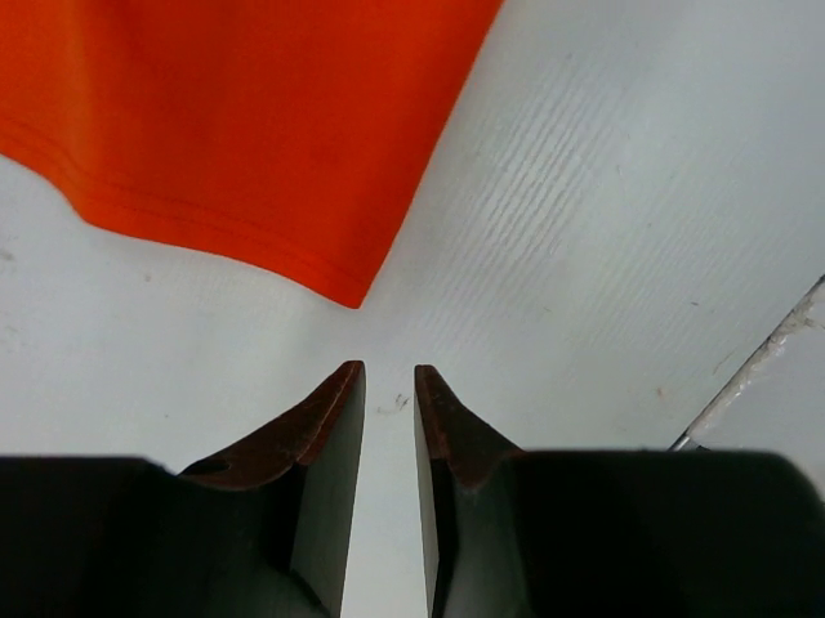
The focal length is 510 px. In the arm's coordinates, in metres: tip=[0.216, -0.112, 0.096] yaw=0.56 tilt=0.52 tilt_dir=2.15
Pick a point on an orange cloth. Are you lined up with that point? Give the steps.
Orange cloth: at (259, 131)
Going straight down, the gripper lands at: (396, 291)
Offset right in the image: about -0.053 m
Offset up in the image: about 0.066 m
Image right, in the arm's axes = (cos(yaw), sin(yaw)) = (cos(0.56), sin(0.56)) = (0.847, 0.531)
Image up, in the arm's axes = (-sin(yaw), cos(yaw)) = (-0.531, 0.847)
Move = offset right * image right + offset up * image up = -0.053 * (0.847, 0.531) + 0.066 * (-0.531, 0.847) = (-0.080, 0.028) m
New position = tip + move = (0.216, -0.112) + (-0.080, 0.028) = (0.136, -0.084) m
Distance to move = sqrt((-0.080)^2 + 0.028^2) = 0.085 m
Lined up (within 0.02 m)? 0.085 >= 0.02, so no
